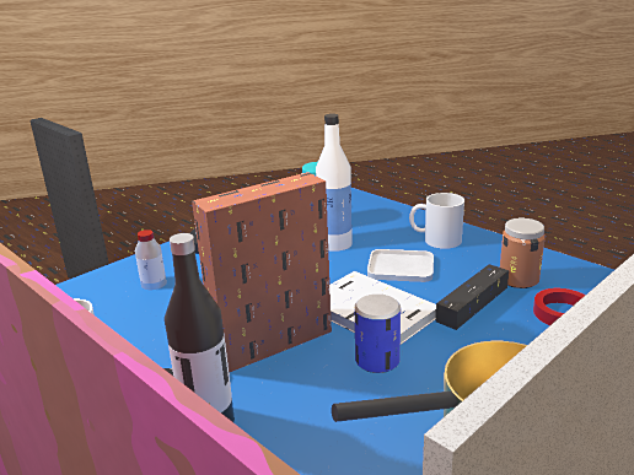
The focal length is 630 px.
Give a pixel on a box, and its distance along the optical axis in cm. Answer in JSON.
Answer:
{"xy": [267, 265], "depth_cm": 99.8}

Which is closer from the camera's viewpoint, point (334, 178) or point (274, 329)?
point (274, 329)

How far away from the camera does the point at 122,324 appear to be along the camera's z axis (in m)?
1.18

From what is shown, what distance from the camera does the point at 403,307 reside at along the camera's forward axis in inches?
45.21

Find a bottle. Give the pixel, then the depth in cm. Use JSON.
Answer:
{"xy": [197, 332], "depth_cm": 81.8}

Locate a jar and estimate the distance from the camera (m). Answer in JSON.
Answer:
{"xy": [522, 252], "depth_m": 1.196}

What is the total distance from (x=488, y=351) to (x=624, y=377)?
1.168 feet

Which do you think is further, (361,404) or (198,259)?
(198,259)

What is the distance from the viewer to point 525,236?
118.4cm

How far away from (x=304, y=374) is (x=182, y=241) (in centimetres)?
34.9

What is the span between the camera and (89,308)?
1.11 m

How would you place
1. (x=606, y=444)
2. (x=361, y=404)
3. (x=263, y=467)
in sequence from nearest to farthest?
(x=263, y=467)
(x=606, y=444)
(x=361, y=404)

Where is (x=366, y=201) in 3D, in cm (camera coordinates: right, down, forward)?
(13.3, -9.5, 167.3)

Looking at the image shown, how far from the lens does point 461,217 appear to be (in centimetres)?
139.0

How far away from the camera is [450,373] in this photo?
89.4cm

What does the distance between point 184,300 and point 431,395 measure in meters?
0.34

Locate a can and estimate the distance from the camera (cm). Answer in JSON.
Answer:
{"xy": [377, 333], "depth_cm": 97.6}

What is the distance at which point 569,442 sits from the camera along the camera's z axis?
0.51 m

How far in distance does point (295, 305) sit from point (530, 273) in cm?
47.8

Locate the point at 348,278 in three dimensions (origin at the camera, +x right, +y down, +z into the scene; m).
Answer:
(0.063, 0.081, 1.256)

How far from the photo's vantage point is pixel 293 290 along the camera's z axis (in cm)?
104.4
